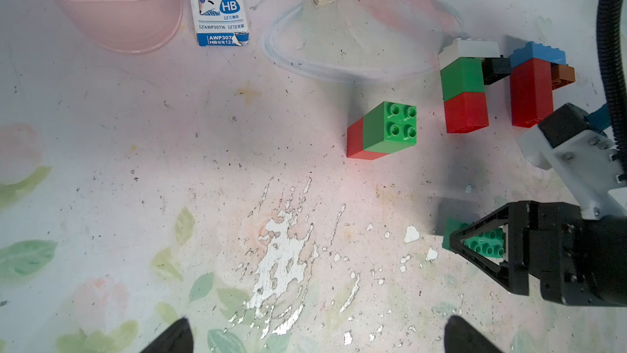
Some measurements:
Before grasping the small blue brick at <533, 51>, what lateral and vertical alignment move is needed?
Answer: right by 28.3 centimetres, up by 7.1 centimetres
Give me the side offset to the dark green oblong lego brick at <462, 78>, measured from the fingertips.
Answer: right by 16.9 centimetres
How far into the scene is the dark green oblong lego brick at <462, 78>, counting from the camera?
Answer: about 30.0 centimetres
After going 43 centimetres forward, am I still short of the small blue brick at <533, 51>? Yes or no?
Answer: no
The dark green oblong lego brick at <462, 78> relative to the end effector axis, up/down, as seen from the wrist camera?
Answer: up by 4.6 centimetres
